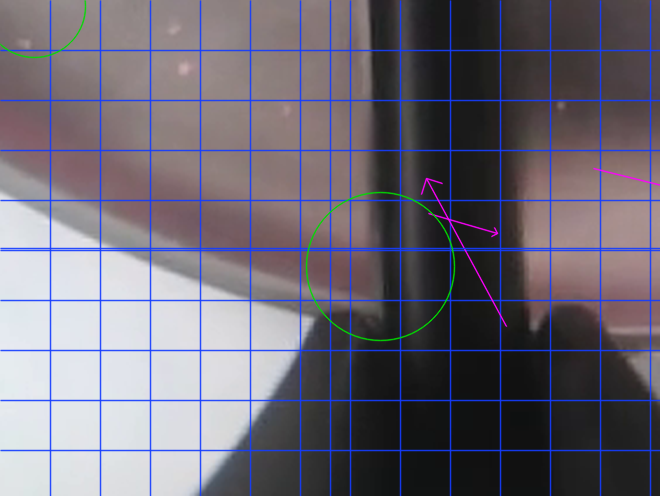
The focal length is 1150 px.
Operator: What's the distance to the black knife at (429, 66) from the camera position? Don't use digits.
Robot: One hundred eleven millimetres.
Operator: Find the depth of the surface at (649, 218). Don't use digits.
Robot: One hundred thirty millimetres.
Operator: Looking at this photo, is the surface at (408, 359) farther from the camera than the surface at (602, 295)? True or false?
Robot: False.
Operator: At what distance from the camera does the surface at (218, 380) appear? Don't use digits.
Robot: One hundred fifty millimetres.
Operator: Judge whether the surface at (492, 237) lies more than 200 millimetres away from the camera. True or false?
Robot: False.
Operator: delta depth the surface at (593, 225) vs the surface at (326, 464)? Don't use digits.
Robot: Forty-one millimetres.
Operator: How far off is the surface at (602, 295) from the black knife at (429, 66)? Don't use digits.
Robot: Thirty-eight millimetres.
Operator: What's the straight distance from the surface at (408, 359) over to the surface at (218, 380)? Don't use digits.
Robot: Forty-nine millimetres.
